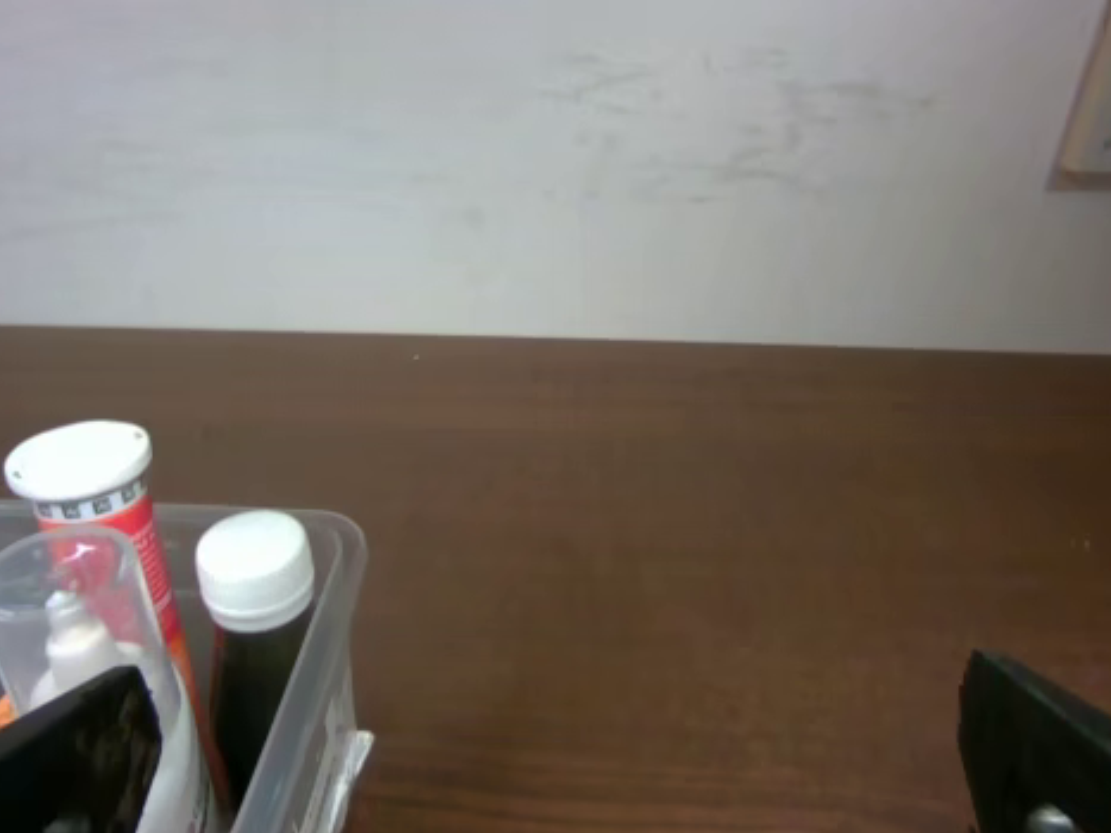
the white cap at 255,570 breadth	0.028 m.
lens-to-white cap at 255,570 distance	0.203 m.
